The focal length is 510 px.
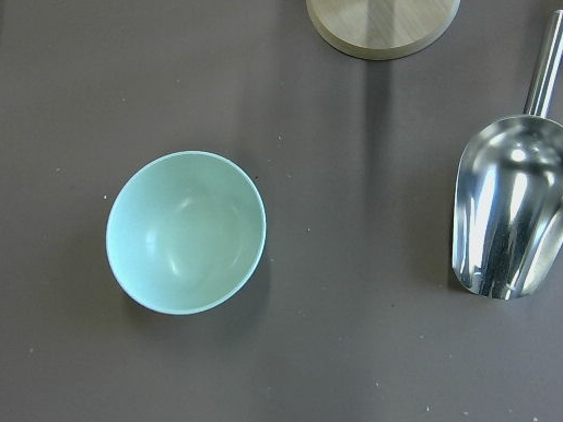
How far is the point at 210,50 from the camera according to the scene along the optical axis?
518 millimetres

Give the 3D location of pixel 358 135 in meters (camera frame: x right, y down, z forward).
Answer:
(0.072, -0.071, 0.471)

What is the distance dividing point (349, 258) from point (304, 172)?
91mm

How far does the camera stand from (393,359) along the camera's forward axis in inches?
16.50

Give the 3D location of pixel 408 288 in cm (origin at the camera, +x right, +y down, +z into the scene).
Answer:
(10.8, 6.6, 43.0)

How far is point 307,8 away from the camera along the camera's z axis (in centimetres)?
51.0

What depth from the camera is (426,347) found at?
1.368 feet

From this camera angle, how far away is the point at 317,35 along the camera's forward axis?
0.50 m

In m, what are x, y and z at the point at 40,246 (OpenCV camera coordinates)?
(-0.233, 0.034, 0.497)

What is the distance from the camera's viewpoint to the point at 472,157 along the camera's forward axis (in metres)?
0.41

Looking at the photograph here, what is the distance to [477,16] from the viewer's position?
479 mm

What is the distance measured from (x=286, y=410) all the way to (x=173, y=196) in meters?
0.21

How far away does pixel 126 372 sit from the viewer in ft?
1.49

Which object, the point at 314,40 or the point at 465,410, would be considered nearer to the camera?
the point at 465,410

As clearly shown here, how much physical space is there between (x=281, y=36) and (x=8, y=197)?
0.32 m

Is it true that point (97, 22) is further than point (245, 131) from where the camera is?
Yes

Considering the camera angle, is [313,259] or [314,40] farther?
[314,40]

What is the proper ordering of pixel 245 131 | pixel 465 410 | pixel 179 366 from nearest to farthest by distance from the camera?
1. pixel 465 410
2. pixel 179 366
3. pixel 245 131

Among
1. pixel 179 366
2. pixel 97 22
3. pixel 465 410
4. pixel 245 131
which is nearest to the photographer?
pixel 465 410

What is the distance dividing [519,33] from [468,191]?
0.18 meters

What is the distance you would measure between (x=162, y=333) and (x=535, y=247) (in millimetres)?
325

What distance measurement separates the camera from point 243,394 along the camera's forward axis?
0.43m

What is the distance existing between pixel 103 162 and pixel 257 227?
0.18 m
